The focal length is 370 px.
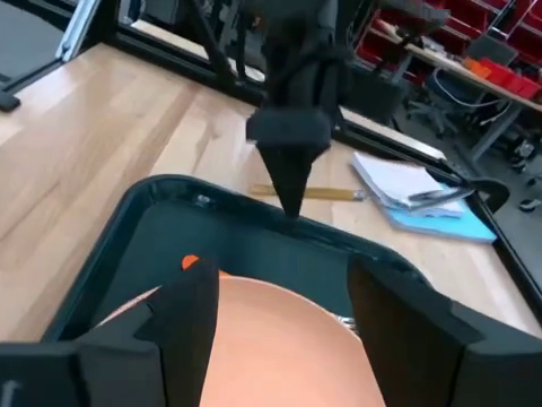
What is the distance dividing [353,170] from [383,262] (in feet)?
0.676

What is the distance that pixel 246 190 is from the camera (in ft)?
1.455

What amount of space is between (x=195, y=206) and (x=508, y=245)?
0.500 m

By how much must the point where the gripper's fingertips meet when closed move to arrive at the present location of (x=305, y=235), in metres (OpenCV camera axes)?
(0.035, 0.017, 0.307)

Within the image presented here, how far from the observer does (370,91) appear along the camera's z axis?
0.293 metres

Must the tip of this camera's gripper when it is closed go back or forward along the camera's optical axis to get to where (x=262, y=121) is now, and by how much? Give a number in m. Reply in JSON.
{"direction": "forward", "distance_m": 0.121}

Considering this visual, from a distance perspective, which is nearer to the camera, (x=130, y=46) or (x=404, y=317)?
(x=404, y=317)

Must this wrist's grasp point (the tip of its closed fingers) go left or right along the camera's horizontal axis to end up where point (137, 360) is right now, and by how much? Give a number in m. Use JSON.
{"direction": "left", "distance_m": 0.021}

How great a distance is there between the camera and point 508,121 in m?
3.388

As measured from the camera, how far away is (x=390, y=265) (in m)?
0.440

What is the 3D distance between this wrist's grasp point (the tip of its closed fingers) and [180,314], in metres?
0.048

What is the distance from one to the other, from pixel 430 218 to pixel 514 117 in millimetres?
3477

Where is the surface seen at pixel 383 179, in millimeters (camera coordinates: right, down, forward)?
(173, -38, 581)

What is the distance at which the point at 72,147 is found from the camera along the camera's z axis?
1.222ft

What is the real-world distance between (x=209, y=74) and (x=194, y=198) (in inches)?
12.77

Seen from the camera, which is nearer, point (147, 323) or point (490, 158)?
point (147, 323)

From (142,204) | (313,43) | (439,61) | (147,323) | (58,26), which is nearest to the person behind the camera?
(147,323)

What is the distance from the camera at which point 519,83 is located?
3004 millimetres

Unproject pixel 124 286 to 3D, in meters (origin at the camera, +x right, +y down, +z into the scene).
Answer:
(-0.115, 0.065, 0.279)

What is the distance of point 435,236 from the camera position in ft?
1.793

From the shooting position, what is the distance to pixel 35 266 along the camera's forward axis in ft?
0.856

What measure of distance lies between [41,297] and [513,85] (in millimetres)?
3604

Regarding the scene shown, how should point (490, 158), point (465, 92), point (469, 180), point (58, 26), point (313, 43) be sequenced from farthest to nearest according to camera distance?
1. point (490, 158)
2. point (465, 92)
3. point (469, 180)
4. point (58, 26)
5. point (313, 43)

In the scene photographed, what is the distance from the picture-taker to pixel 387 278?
0.087 metres

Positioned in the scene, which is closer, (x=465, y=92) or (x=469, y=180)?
(x=469, y=180)

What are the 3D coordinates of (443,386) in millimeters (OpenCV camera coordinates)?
(29, 31, 64)

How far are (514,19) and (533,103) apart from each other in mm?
1183
